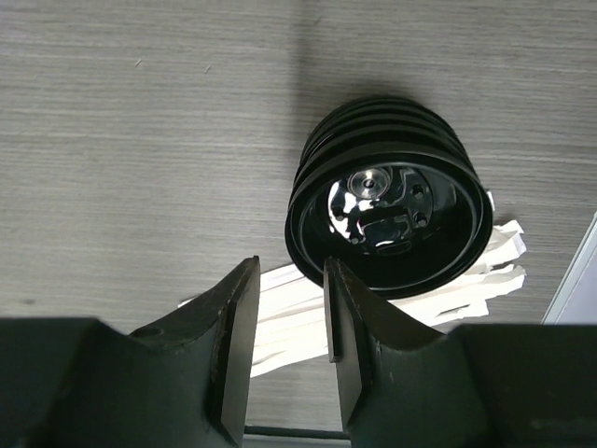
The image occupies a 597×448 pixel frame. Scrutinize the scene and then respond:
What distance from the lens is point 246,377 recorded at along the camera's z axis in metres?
0.113

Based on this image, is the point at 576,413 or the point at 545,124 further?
the point at 545,124

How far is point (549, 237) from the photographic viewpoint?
9.98 inches

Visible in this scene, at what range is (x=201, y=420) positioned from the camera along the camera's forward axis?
7.0 centimetres

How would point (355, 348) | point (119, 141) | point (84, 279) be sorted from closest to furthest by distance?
point (355, 348) < point (119, 141) < point (84, 279)

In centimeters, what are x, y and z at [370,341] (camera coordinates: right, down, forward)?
(1.4, 2.3, 7.0)

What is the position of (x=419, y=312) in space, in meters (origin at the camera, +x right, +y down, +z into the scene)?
(0.090, 0.067, 0.275)

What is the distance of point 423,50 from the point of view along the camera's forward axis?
0.657ft

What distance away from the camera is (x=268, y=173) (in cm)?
23.6

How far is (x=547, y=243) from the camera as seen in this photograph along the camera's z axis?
25.6 cm

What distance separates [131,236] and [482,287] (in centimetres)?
25.7

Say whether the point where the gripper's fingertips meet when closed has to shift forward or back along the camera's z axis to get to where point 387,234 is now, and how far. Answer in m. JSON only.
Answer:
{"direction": "forward", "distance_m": 0.032}

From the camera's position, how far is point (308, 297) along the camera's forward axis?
27.5 cm

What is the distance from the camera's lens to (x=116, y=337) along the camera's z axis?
0.132ft

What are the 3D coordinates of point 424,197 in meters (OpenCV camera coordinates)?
(0.058, -0.012, 0.168)

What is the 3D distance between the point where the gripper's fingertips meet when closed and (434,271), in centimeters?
7.8

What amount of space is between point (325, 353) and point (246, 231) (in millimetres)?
129

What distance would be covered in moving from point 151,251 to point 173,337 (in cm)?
21.7

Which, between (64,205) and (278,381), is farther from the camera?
(278,381)

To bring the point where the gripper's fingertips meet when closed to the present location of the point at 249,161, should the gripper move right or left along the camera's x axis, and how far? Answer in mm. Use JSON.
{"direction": "left", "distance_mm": 29}

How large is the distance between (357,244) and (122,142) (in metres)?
0.160

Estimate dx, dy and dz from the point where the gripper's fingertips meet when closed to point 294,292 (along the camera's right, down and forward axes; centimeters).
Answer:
(-0.1, 3.4, 12.5)

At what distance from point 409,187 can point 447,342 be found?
135 mm

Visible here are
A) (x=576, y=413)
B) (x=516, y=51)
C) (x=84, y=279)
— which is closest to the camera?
(x=576, y=413)

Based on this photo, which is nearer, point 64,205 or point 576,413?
point 576,413

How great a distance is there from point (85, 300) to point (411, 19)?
0.999 ft

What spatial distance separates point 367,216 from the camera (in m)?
0.176
